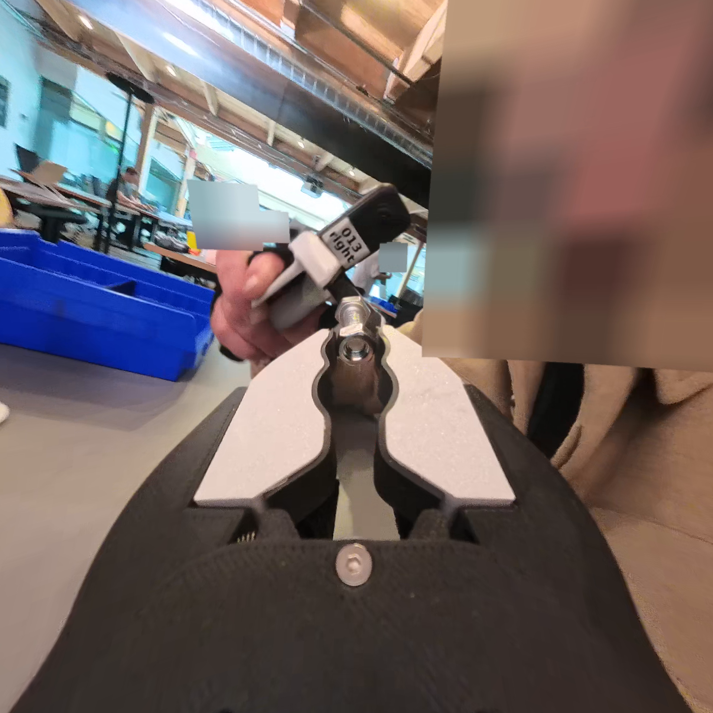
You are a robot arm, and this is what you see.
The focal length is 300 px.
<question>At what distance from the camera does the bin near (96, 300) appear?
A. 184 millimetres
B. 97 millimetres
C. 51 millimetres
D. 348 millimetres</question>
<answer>D.</answer>
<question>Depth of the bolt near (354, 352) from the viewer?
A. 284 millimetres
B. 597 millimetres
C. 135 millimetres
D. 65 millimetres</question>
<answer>C.</answer>
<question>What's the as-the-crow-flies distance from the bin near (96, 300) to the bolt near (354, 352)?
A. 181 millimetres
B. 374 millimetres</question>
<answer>B.</answer>
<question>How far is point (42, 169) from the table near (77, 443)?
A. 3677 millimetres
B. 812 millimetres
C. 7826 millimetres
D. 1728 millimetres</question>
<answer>A.</answer>
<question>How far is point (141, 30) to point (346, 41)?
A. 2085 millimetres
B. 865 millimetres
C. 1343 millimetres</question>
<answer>A.</answer>
